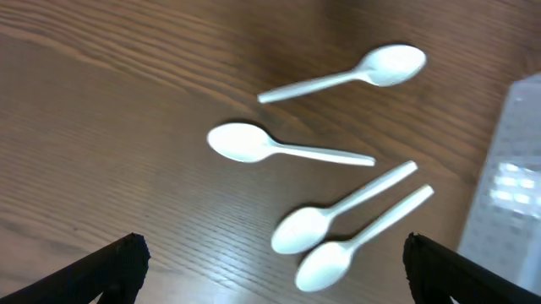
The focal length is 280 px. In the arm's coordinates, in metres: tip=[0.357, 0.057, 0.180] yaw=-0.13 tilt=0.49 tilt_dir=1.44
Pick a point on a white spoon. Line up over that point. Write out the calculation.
White spoon: pixel (324, 267)
Going straight down, the gripper lands at: (271, 191)
Offset right in the picture ≈ 0.054 m
Offset up in the picture ≈ -0.075 m
Picture right, in the arm's axes = (cos(yaw), sin(yaw)) = (cos(-0.13), sin(-0.13)) = (0.992, -0.130)
Picture up, in the arm's axes = (-sin(yaw), cos(yaw)) = (0.130, 0.992)
Move = offset right · picture right + offset up · picture up = 0.054 · (0.992, -0.130) + (-0.075) · (0.130, 0.992) = (0.044, -0.081) m
Goal = tip + move = (0.357, 0.057) + (0.044, -0.081) = (0.401, -0.024) m
Length of the move = √(0.044² + (-0.081)²) = 0.092 m
Lined up before the move (within 0.02 m)? 0.092 ≥ 0.02, so no
